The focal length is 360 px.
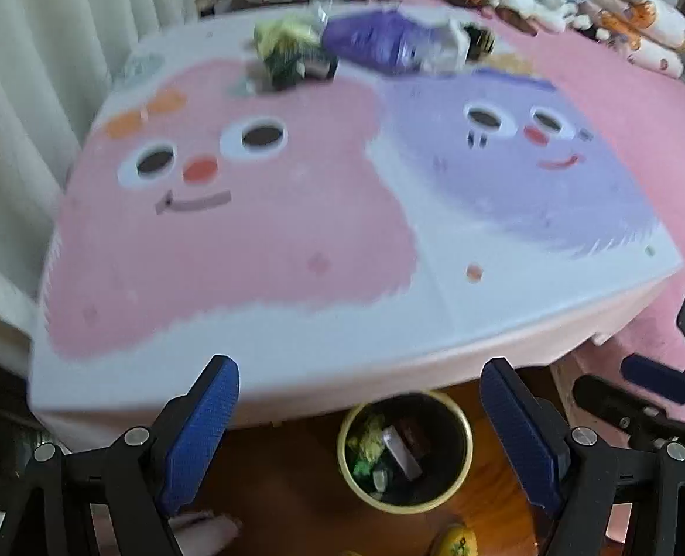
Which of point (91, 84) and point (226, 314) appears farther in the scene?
point (91, 84)

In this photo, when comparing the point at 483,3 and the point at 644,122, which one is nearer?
the point at 644,122

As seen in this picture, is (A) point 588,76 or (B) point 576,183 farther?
(A) point 588,76

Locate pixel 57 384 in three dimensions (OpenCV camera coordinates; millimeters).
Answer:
(-235, 91, 215)

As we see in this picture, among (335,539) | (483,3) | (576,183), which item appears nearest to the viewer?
(576,183)

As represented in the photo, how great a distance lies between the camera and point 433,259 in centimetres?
28.5

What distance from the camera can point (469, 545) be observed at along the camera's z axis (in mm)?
622

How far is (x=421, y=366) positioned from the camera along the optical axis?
0.255 metres

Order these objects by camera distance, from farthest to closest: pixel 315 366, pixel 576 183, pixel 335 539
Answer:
1. pixel 335 539
2. pixel 576 183
3. pixel 315 366

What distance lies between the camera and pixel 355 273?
0.912 ft

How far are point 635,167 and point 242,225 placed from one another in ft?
2.725

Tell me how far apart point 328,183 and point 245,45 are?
1.221 feet

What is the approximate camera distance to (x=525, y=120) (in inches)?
15.26

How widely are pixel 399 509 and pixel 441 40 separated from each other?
2.476ft

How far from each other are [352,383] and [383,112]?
0.304 metres

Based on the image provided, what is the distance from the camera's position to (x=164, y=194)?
0.320 metres

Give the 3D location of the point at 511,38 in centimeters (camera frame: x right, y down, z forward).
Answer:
(55.1, -77.9, 88.0)

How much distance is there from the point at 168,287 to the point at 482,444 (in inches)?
32.10

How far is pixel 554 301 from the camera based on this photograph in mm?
267

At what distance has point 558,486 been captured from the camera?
0.064m

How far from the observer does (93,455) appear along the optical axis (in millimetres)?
70

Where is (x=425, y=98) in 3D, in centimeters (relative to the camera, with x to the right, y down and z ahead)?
(10.3, -22.4, 40.0)

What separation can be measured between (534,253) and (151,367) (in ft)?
1.087
